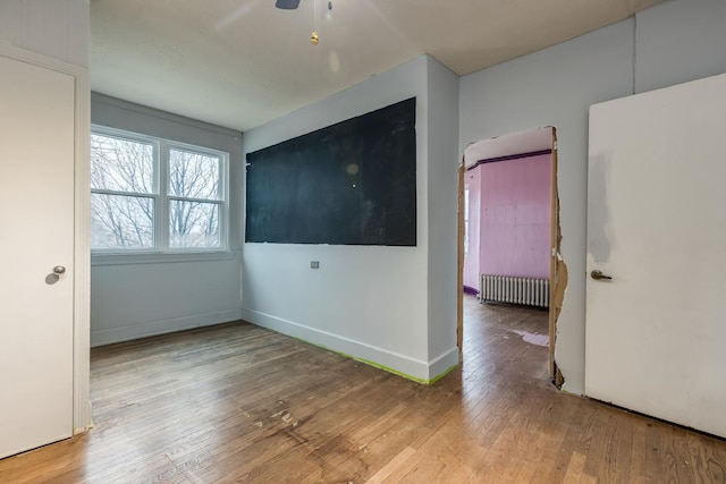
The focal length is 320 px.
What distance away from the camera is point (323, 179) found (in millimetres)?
3586

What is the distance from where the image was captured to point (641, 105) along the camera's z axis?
2.14 meters

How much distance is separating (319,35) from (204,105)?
6.83 ft

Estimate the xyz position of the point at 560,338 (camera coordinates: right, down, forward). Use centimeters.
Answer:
(159, 77, 259)

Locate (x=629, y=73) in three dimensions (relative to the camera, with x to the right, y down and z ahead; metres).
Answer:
(1.88, -1.20, 2.29)

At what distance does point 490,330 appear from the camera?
430 cm

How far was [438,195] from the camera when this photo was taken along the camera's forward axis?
2.88 metres

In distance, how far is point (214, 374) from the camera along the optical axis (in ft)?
9.59

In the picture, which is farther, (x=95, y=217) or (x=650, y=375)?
(x=95, y=217)

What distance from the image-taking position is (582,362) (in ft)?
8.15

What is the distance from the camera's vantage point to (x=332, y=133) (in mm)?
3480

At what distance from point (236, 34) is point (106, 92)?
215 cm

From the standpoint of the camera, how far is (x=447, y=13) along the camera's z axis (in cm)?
222

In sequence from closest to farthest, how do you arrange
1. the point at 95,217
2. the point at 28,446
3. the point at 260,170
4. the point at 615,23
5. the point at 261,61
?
1. the point at 28,446
2. the point at 615,23
3. the point at 261,61
4. the point at 95,217
5. the point at 260,170

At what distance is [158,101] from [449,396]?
4.33 meters

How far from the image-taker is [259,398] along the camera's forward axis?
249 cm

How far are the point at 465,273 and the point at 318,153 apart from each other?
15.8 ft

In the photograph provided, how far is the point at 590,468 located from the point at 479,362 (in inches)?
58.7

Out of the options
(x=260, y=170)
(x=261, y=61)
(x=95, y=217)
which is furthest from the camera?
(x=260, y=170)

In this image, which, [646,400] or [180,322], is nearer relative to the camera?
[646,400]

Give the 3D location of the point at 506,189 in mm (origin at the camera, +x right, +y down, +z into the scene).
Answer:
(2749, -1000, 6180)

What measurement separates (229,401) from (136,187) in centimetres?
296

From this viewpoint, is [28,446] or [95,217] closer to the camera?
[28,446]
